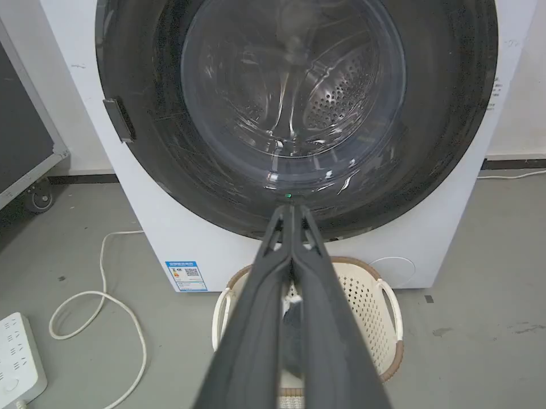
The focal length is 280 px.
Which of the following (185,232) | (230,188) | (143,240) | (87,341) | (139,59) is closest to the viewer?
(139,59)

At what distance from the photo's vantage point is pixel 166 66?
1.195 feet

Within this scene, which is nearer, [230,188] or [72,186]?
[230,188]

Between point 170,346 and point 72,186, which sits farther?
point 72,186

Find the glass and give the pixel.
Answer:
[290, 91]

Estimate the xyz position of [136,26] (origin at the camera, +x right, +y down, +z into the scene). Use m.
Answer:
(-0.159, -0.207, 0.325)

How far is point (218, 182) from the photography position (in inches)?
17.87

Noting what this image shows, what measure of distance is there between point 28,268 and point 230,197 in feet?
2.686

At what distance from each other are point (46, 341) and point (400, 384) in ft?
2.566

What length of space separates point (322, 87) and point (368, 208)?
0.197 metres

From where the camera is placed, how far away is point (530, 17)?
280 mm

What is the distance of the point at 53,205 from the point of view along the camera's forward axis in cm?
114.1

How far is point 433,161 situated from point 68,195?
1347 millimetres

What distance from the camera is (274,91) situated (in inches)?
16.14

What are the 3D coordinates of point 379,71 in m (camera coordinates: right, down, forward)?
(0.146, -0.185, 0.365)

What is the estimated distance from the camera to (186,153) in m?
0.430

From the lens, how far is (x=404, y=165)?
0.377 meters

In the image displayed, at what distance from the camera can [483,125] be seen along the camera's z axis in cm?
36.6
